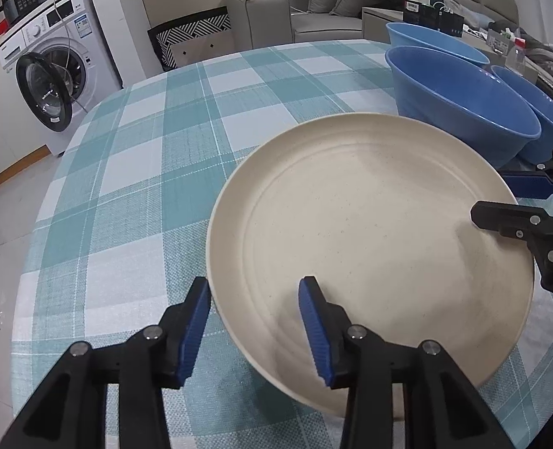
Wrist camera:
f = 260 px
Relative to the camera, point column 379, row 154 sits at a depth of eighteen centimetres.
Point column 260, row 34 and point column 166, row 326 differ in depth, and the closer of them is point column 166, row 326.
Out of point column 410, row 256 and point column 165, row 58, the one further from the camera is point column 165, row 58.
Looking at point column 257, row 129 and point column 186, row 371, the camera sits closer to point column 186, row 371.
Between point column 186, row 371 and point column 165, row 58, the distance is one hundred eighty-seven centimetres.
